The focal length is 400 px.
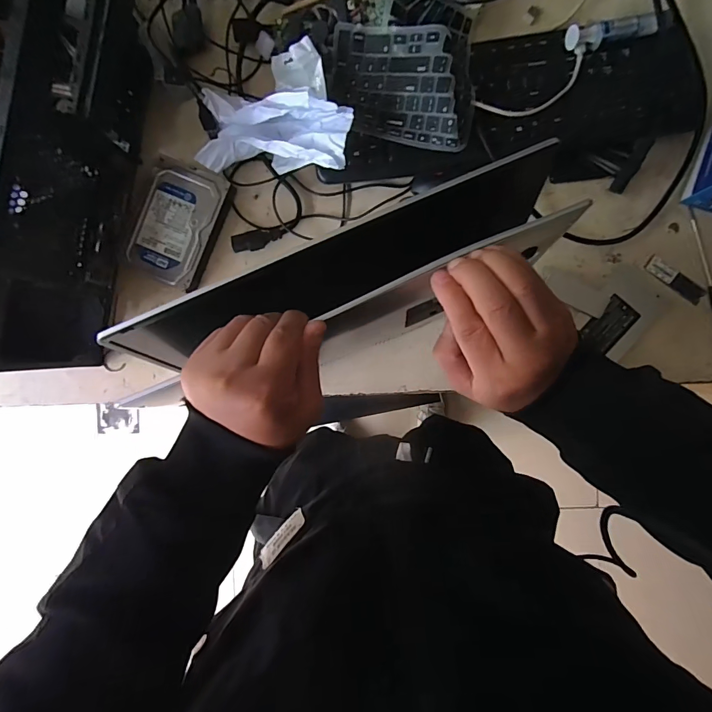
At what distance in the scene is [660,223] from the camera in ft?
1.563

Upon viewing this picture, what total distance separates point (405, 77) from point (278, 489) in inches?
20.13

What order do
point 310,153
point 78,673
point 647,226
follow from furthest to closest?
point 647,226 > point 310,153 > point 78,673

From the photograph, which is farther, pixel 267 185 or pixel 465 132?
pixel 267 185

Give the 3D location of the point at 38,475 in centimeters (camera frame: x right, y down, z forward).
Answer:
(-133.9, 50.3, 168.2)

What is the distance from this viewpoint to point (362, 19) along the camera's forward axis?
0.432 m

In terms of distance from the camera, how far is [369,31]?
16.82 inches

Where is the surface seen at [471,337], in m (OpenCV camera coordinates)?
(0.073, -0.012, 0.252)

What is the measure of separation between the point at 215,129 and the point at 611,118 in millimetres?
453

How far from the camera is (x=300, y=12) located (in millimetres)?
438

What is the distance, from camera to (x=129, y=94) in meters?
0.454

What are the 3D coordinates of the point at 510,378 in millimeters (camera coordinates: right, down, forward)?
(98, 14, 253)

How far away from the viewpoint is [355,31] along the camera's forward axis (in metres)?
0.429

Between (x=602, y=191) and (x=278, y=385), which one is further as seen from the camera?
(x=602, y=191)

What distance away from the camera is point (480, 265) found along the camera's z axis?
24.6 centimetres

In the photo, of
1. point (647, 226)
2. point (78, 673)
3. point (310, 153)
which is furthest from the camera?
point (647, 226)

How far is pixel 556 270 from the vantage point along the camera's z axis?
0.481 metres

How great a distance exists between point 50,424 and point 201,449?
193.6cm

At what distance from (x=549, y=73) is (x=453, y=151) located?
141mm

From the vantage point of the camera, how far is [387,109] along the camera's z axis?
17.30 inches

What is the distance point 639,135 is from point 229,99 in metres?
0.461
